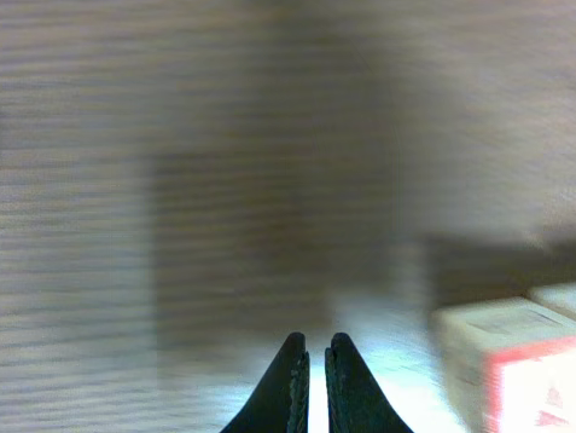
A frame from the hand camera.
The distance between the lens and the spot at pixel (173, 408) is 11.3 centimetres.
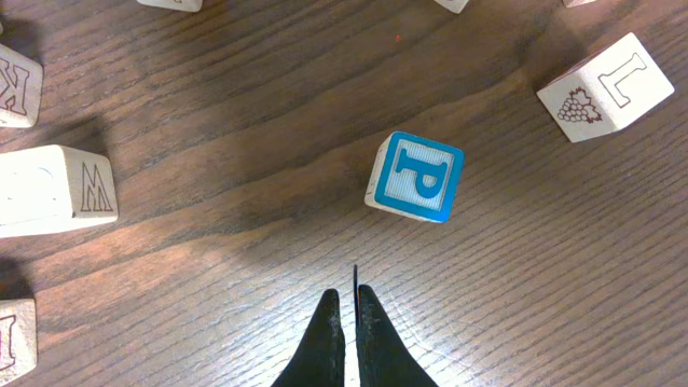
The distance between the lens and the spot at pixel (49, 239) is 15.4 centimetres.
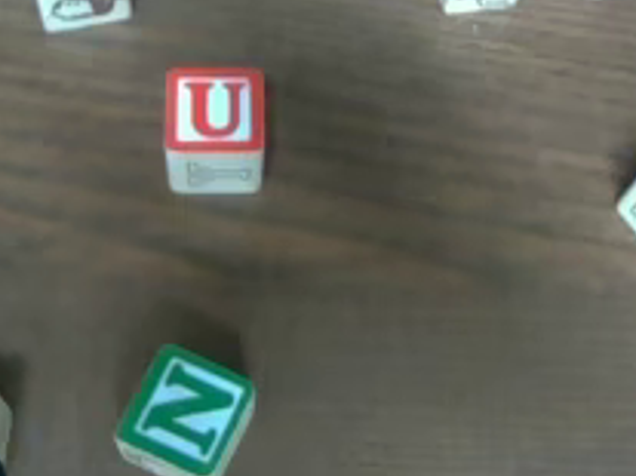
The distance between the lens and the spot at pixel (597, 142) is 35.8 centimetres.
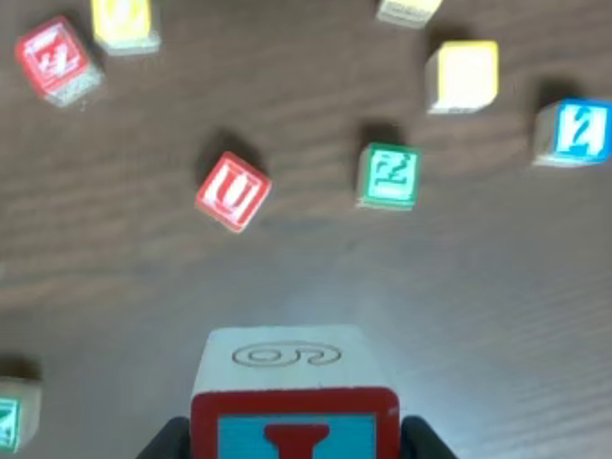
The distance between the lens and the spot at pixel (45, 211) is 33.6 centimetres.
